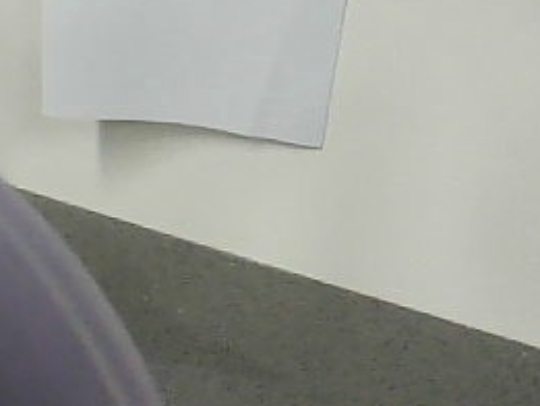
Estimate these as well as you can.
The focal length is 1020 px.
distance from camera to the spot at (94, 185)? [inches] Approximately 32.9 in
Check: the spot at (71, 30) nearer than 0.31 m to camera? No
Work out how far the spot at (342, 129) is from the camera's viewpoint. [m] Approximately 0.726 m
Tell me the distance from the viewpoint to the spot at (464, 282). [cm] Approximately 74.4 cm
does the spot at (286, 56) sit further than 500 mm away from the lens Yes
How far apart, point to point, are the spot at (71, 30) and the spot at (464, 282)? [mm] Approximately 327 mm
